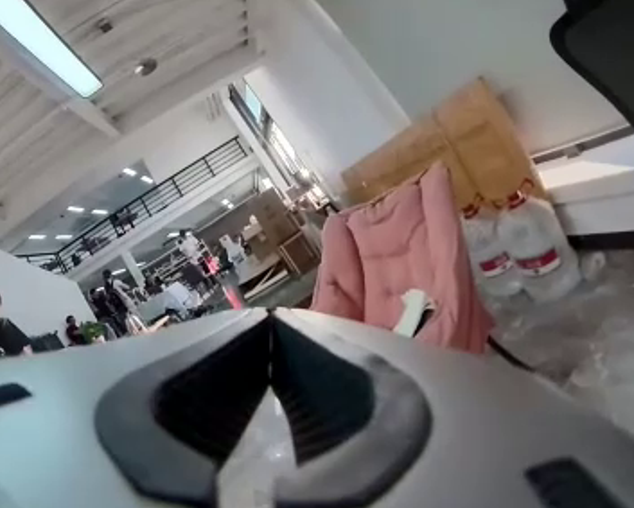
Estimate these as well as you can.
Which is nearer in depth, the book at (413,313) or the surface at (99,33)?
book at (413,313)

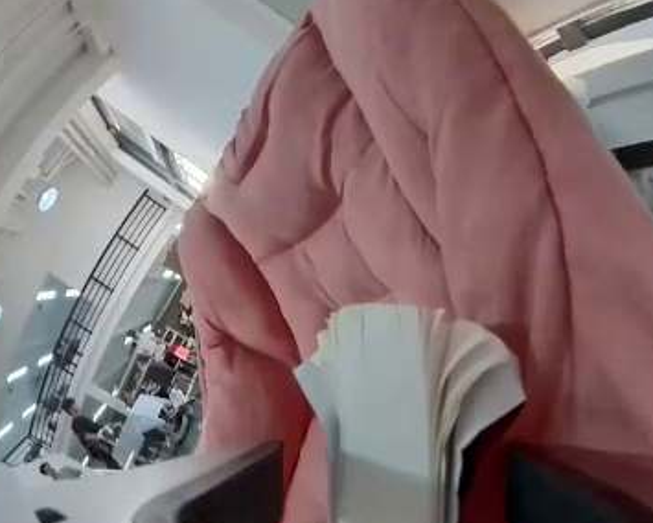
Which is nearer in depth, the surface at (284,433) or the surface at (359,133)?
surface at (359,133)

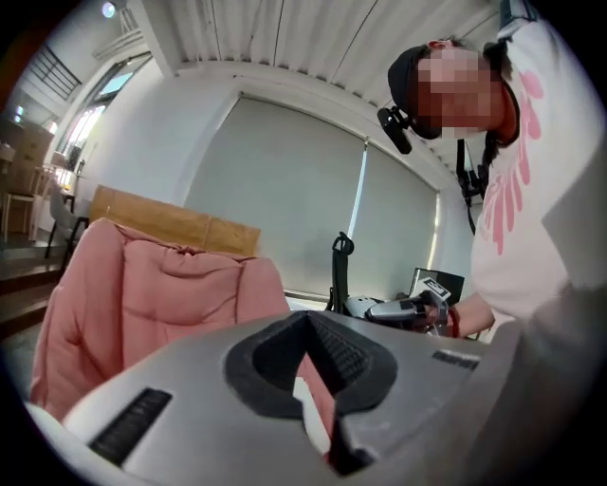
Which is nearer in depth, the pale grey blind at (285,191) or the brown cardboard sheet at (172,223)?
brown cardboard sheet

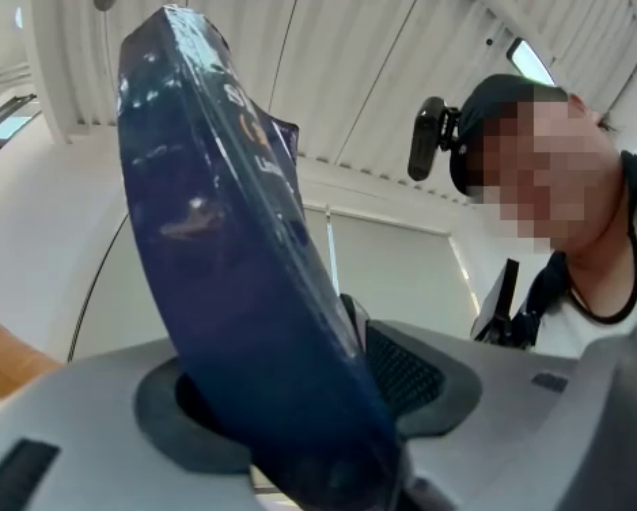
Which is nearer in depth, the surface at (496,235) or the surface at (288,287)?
surface at (288,287)

